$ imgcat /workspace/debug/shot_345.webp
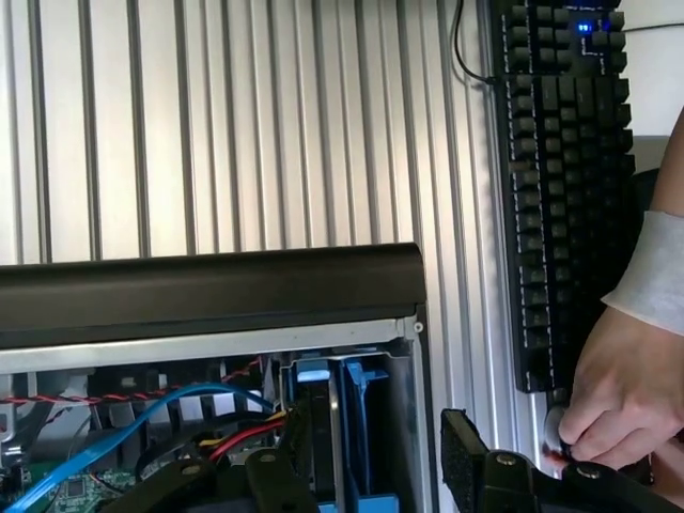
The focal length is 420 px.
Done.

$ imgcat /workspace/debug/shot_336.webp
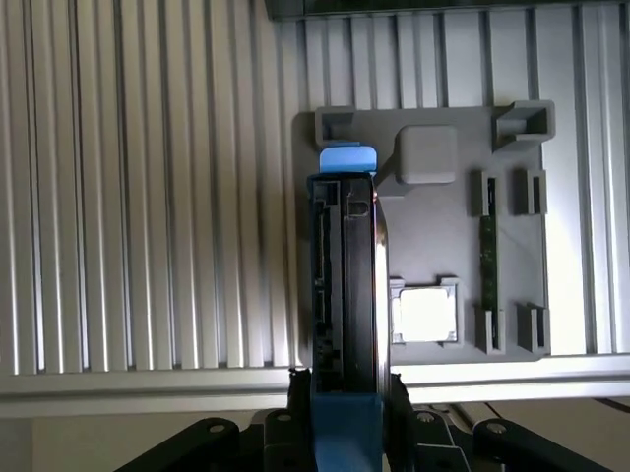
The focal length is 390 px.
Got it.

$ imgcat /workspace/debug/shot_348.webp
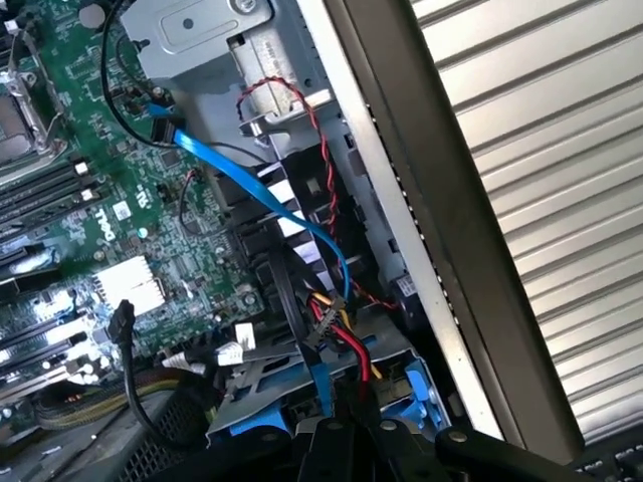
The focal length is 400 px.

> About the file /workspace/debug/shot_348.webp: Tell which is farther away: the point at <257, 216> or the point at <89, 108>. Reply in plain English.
Of the point at <257, 216> and the point at <89, 108>, the one sitting further away is the point at <89, 108>.
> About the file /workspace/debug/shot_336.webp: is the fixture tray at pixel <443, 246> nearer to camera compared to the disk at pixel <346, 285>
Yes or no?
no
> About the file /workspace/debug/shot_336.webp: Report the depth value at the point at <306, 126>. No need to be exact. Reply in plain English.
The point at <306, 126> sits 13 inches from the camera.
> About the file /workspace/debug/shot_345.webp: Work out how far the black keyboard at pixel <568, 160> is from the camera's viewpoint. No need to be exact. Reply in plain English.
The black keyboard at pixel <568, 160> has a depth from the camera of 15 inches.
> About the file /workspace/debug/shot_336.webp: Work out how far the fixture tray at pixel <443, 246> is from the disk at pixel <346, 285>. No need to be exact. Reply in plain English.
The estimated distance from the disk at pixel <346, 285> to the fixture tray at pixel <443, 246> is 9 inches.
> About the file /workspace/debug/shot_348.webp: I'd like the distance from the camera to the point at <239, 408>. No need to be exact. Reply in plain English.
From where the picture was taken, the point at <239, 408> is about 8 inches away.
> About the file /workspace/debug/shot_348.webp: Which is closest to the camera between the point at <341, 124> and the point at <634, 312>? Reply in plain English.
Checking the point at <341, 124> against the point at <634, 312>, the one with less depth is the point at <341, 124>.
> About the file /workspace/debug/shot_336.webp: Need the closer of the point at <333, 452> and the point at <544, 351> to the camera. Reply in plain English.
Of the point at <333, 452> and the point at <544, 351>, the camera is closer to the point at <333, 452>.
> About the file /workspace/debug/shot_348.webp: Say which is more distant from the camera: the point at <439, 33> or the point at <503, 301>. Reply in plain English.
Ranking the point at <439, 33> and the point at <503, 301> by depth, the farther comes out as the point at <439, 33>.
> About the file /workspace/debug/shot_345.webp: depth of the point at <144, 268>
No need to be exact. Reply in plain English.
The point at <144, 268> appears at a camera distance of 8 inches.
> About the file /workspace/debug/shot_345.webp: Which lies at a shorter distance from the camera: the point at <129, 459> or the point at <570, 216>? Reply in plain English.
Of the point at <129, 459> and the point at <570, 216>, the lower depth value goes to the point at <129, 459>.
